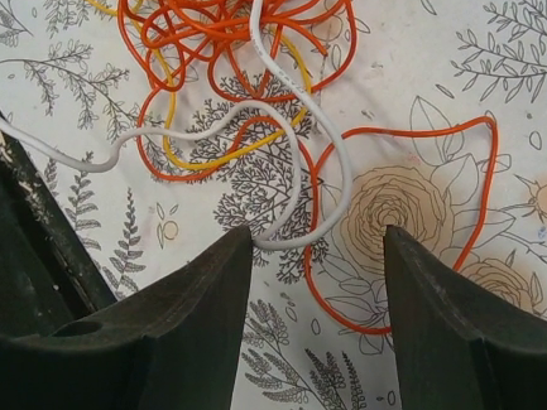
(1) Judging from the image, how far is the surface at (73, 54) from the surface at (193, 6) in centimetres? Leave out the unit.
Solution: 7.7
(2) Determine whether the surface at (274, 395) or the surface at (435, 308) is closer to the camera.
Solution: surface at (435, 308)
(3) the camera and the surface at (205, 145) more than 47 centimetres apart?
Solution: No
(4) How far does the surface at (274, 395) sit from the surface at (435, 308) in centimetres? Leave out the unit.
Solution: 11.5
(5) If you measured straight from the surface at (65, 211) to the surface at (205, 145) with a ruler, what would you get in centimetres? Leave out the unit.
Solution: 7.6
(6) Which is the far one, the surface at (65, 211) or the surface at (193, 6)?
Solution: surface at (65, 211)
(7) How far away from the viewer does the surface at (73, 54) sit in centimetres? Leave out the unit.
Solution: 23.8
